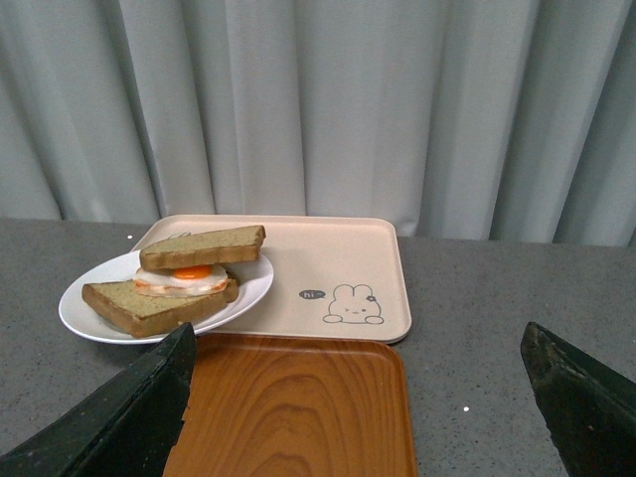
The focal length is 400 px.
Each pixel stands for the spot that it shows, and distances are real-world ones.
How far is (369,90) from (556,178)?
0.293 metres

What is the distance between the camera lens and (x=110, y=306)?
396 mm

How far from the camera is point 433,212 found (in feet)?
2.033

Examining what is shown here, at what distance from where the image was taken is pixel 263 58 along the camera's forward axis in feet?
1.634

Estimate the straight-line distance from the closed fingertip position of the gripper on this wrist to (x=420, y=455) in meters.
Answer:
0.272

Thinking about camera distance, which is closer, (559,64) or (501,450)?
(501,450)

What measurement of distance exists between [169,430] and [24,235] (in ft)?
2.324

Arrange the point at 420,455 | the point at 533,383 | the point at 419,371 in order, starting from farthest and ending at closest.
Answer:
the point at 419,371
the point at 420,455
the point at 533,383

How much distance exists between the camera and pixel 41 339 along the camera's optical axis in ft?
1.428

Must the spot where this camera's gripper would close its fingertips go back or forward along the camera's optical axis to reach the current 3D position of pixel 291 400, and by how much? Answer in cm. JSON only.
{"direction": "forward", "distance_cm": 25.6}

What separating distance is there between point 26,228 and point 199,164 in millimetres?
325

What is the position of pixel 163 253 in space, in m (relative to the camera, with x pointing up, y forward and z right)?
(-0.012, 0.431, -0.170)

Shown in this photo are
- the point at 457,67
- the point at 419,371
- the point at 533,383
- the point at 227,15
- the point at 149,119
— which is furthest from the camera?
the point at 149,119

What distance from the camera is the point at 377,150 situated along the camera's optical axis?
56.6 cm

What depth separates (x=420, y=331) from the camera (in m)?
0.436

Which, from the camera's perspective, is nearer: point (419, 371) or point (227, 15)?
point (419, 371)

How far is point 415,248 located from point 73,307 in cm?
44.2

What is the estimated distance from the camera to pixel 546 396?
8.9 cm

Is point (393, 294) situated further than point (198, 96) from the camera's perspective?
No

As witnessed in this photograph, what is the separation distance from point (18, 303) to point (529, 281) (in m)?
0.651

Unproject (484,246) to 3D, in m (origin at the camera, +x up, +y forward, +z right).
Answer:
(-0.005, 0.584, 0.245)

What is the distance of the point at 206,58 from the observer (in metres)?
0.532

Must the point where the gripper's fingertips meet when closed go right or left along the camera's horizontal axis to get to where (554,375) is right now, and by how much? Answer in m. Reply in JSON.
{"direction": "right", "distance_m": 0.044}

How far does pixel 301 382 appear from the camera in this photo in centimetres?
37.5

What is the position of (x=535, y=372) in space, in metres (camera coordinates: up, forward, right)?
(-0.031, 0.094, 0.052)

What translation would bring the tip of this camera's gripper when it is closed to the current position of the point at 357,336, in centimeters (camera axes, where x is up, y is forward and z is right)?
(-7.8, 32.7, 3.3)

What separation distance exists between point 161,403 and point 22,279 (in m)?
0.584
